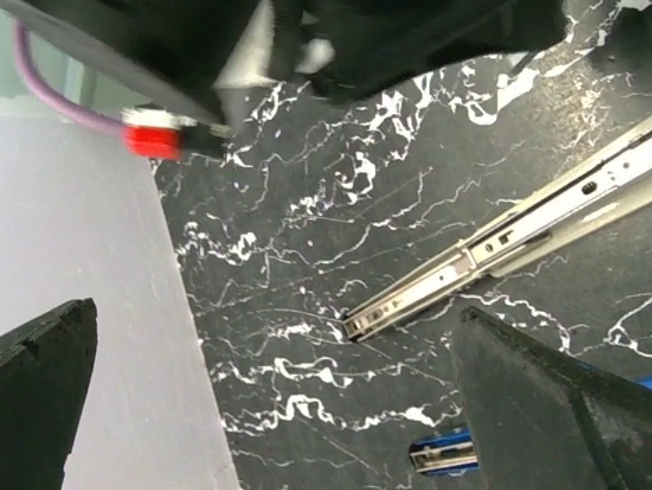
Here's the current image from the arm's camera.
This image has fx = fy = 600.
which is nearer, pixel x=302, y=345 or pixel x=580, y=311 pixel x=580, y=311
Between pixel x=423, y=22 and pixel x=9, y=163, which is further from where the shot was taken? pixel x=9, y=163
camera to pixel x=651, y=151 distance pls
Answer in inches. approximately 10.9 inches
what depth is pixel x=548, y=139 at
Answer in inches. approximately 13.5 inches
